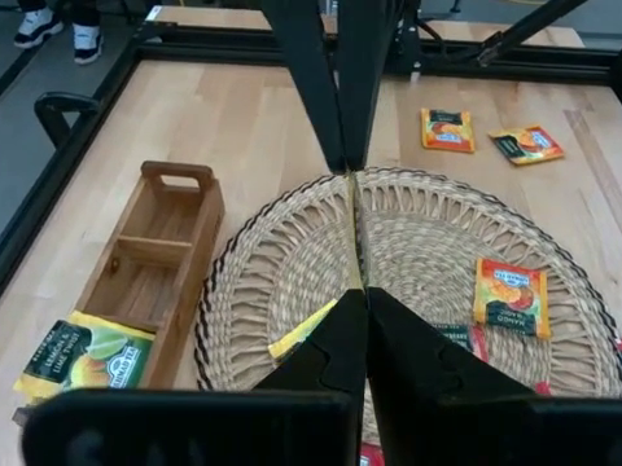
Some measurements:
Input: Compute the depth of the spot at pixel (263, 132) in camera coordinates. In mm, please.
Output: 537 mm
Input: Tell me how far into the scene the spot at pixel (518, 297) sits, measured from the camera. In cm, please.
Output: 37.8 cm
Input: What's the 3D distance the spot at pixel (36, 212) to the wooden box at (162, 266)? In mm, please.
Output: 168 mm
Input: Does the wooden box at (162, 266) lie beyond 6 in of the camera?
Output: Yes
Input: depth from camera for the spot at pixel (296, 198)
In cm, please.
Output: 45.7 cm
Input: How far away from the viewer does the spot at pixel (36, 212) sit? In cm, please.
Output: 44.0 cm
